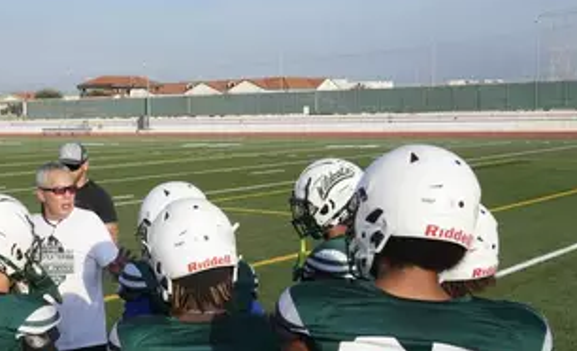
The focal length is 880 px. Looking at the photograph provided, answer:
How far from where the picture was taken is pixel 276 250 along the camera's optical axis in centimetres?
1295

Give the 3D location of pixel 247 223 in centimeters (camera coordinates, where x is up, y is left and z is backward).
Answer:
(-86, 73, -1562)

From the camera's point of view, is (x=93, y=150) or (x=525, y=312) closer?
(x=525, y=312)

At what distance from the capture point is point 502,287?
10593mm

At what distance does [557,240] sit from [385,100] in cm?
4871

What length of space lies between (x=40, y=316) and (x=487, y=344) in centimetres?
179

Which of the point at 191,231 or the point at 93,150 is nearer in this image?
the point at 191,231

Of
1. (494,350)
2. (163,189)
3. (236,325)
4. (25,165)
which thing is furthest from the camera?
(25,165)

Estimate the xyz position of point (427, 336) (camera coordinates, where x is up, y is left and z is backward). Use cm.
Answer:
(-43, -37, -240)

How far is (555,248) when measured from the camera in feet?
43.4

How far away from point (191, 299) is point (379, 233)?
91 cm

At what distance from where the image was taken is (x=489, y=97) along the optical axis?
58.5m

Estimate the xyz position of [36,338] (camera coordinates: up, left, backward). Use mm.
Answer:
(-651, 1003, -3382)

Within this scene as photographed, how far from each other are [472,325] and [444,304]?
0.10 metres

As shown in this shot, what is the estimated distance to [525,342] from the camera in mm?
2440

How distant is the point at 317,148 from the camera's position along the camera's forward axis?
123 ft

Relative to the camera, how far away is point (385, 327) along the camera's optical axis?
2.40 meters

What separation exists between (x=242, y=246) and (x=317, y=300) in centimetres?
1096

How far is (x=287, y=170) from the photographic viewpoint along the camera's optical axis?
1028 inches

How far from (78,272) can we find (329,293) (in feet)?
10.3

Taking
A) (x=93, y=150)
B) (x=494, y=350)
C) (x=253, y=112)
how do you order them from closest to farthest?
(x=494, y=350) → (x=93, y=150) → (x=253, y=112)

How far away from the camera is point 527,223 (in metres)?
15.5

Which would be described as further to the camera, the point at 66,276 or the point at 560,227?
the point at 560,227
